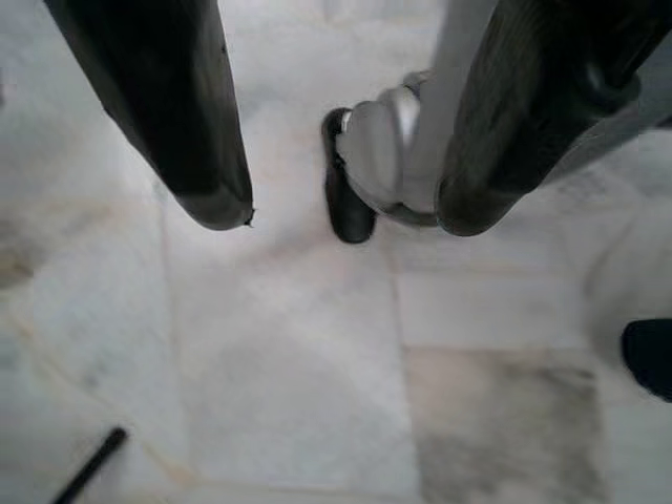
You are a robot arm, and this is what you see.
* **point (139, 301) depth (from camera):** 595 mm
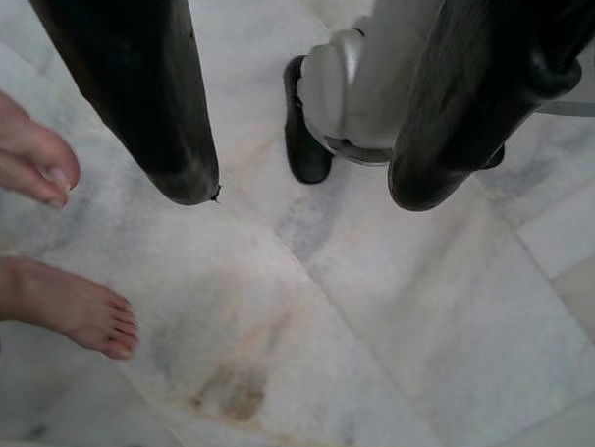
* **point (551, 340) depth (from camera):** 687 mm
